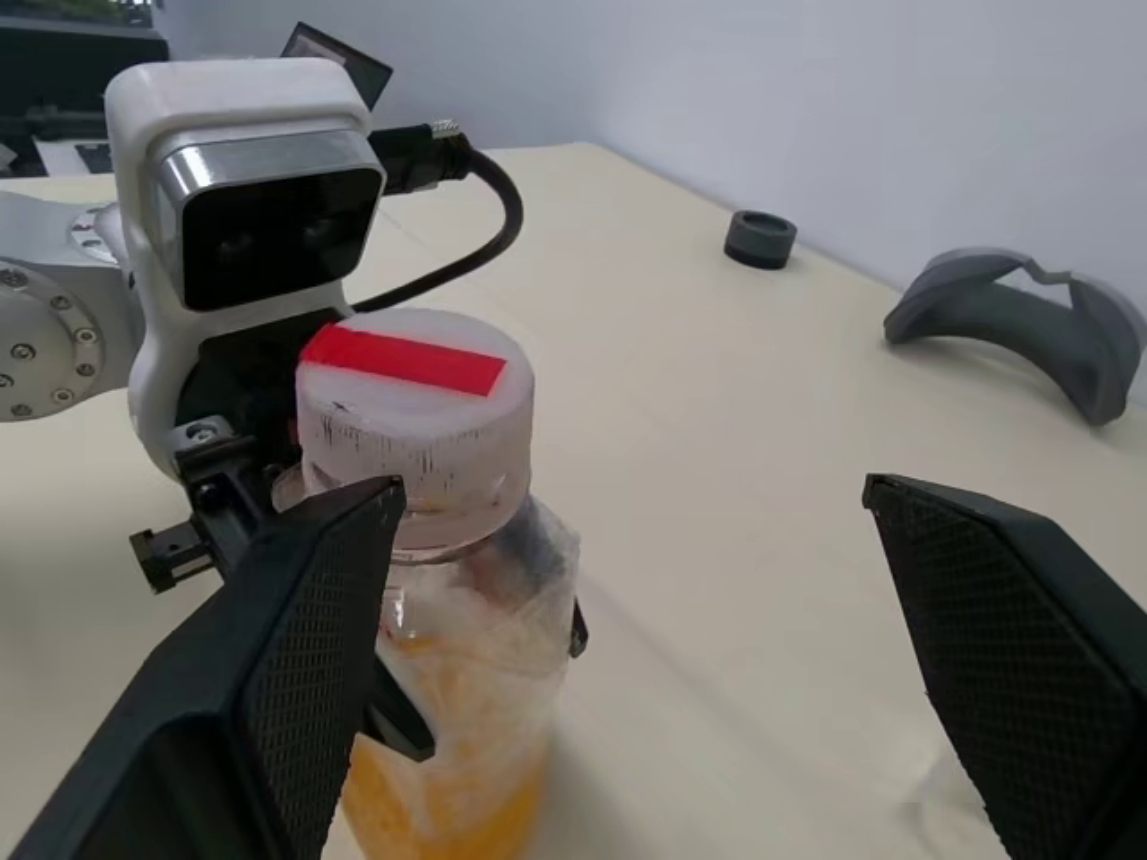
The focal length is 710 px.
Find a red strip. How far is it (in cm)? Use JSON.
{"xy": [409, 359], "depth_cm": 12.9}
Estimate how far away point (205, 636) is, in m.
0.063
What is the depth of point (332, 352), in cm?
13.0
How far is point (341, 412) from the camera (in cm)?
11.7
